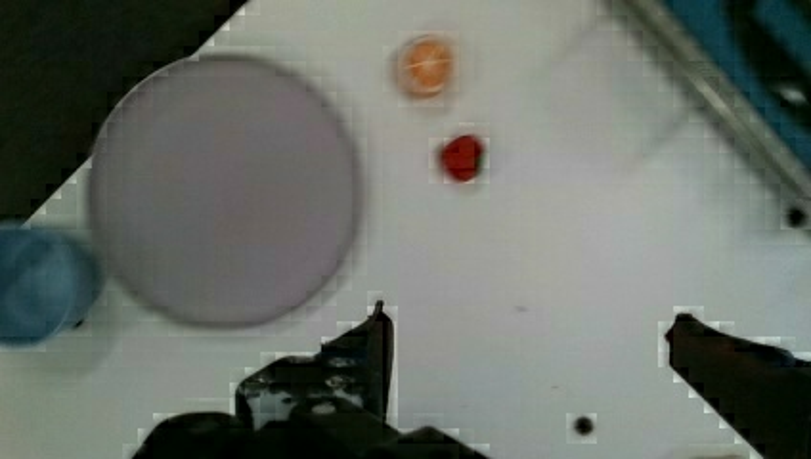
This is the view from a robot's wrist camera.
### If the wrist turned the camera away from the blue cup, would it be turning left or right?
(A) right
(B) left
(A) right

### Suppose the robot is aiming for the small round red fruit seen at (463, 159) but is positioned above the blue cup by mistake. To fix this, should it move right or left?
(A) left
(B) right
(B) right

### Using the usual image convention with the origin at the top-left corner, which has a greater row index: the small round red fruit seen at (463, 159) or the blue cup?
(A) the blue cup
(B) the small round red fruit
(A) the blue cup

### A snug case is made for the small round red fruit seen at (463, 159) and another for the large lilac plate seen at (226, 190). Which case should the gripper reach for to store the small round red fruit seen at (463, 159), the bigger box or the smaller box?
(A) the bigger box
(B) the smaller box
(B) the smaller box

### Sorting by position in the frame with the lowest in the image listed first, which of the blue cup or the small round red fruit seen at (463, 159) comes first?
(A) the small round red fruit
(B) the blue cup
(B) the blue cup

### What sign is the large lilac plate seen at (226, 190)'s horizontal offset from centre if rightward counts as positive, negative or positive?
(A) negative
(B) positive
(A) negative

